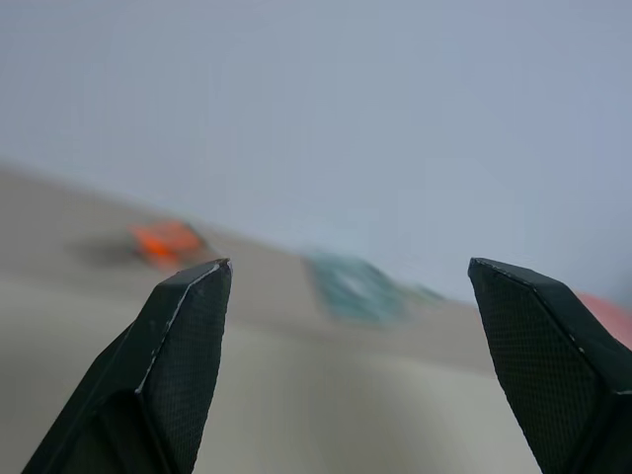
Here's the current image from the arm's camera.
Seen from the camera, the spot at pixel (315, 276) lies at a depth of fifty-eight centimetres.
Of the two, the spot at pixel (154, 455) and the spot at pixel (344, 294), the farther is the spot at pixel (344, 294).
The distance from the camera to the spot at pixel (571, 403) is six centimetres.
